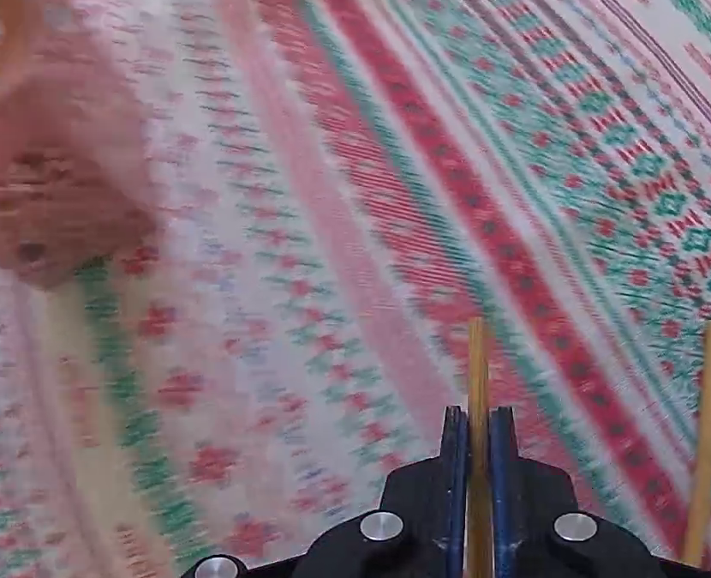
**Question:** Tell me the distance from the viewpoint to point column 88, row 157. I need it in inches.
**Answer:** 6.1 inches

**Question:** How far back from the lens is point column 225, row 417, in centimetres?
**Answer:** 17.2 centimetres

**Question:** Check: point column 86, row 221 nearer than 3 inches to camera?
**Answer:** no

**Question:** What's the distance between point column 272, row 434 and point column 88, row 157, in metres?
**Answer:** 0.109 metres

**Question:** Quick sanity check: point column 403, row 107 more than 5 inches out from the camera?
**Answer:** yes

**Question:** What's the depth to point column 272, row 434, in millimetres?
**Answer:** 168 millimetres

